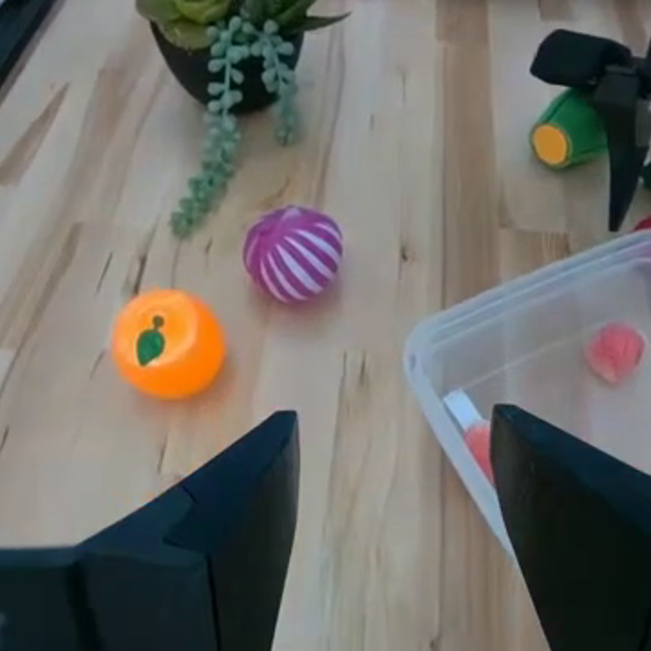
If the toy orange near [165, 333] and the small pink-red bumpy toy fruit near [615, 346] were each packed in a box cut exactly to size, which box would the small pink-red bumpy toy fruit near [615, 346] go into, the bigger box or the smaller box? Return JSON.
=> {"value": "the smaller box"}
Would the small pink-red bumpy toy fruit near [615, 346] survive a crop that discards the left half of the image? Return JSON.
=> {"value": "yes"}
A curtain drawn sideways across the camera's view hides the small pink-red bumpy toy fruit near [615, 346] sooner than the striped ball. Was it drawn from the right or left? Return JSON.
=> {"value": "right"}
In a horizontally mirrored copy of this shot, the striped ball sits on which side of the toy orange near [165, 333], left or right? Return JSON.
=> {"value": "left"}
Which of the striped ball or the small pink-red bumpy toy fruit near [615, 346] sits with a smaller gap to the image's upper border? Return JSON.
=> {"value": "the striped ball"}
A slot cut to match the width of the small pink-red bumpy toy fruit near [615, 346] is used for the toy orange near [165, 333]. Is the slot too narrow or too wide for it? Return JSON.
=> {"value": "too narrow"}
